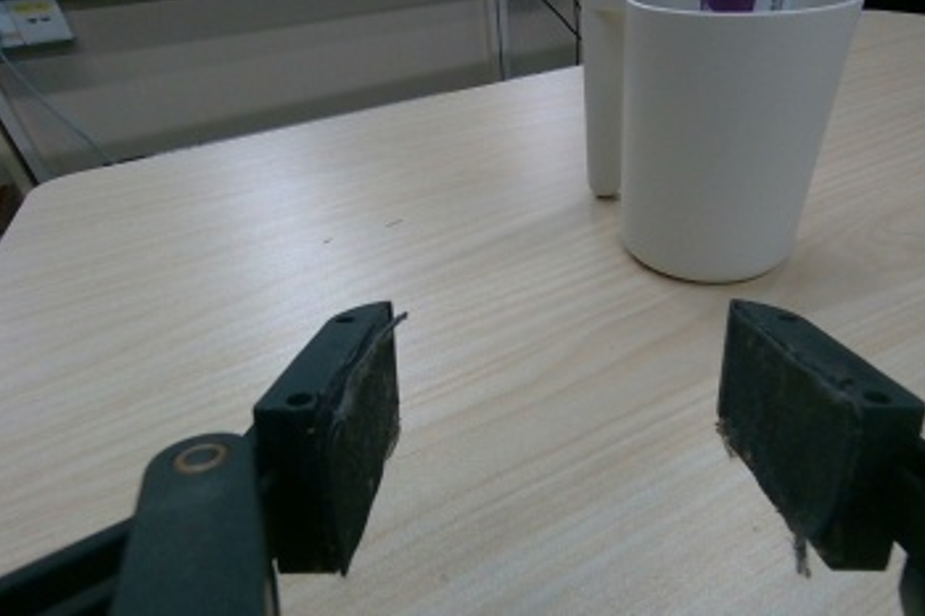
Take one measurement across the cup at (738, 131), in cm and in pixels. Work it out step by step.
True size ~ 6.7 cm
Edge pixels: (622, 127), (823, 134)
Size in the image = sqrt((823 - 622)**2 + (134 - 127)**2) = 201 px
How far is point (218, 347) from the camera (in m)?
0.21
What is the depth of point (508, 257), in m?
0.25
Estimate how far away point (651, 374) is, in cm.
18.2
